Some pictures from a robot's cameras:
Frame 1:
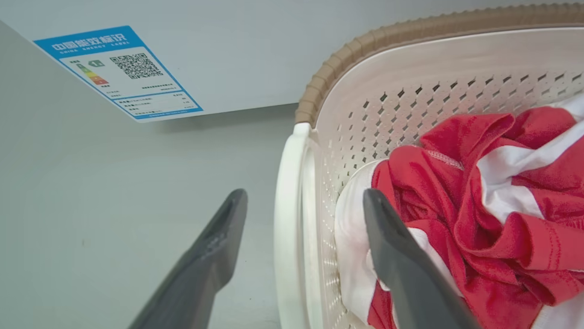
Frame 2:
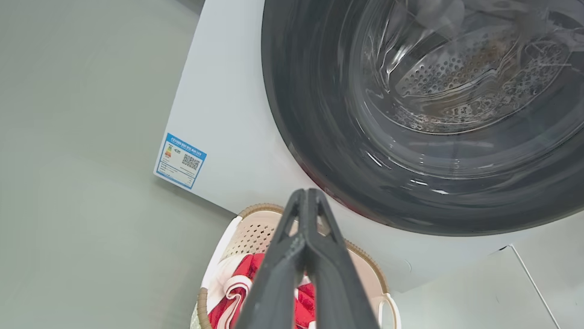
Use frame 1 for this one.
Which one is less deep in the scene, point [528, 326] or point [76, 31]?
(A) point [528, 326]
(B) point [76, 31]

(A) point [528, 326]

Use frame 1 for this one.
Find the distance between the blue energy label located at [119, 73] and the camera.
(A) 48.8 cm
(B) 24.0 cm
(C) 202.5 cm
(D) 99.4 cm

(B) 24.0 cm

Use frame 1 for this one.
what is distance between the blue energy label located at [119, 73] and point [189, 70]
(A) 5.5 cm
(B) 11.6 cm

(A) 5.5 cm

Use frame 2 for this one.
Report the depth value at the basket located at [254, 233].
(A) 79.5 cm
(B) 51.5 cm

(B) 51.5 cm

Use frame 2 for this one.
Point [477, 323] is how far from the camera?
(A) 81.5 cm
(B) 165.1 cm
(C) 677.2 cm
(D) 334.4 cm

(A) 81.5 cm

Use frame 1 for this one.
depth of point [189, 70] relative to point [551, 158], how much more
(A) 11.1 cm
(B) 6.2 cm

(B) 6.2 cm

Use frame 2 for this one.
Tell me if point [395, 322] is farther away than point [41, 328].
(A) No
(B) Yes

(B) Yes

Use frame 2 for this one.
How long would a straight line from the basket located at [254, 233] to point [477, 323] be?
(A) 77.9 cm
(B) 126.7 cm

(A) 77.9 cm

